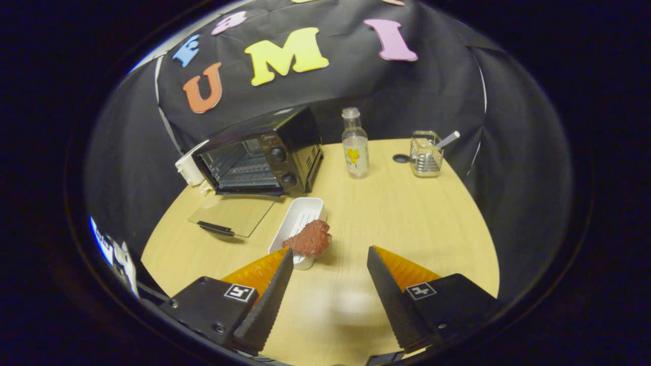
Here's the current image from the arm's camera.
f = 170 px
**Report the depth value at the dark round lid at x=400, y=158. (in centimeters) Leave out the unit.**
45.1

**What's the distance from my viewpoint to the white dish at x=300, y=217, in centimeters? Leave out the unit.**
32.8

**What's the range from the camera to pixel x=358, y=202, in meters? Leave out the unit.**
0.350

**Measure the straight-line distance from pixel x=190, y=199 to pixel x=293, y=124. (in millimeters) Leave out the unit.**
593

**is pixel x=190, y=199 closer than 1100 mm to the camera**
Yep.

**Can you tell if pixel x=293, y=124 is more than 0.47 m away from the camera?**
Nope.

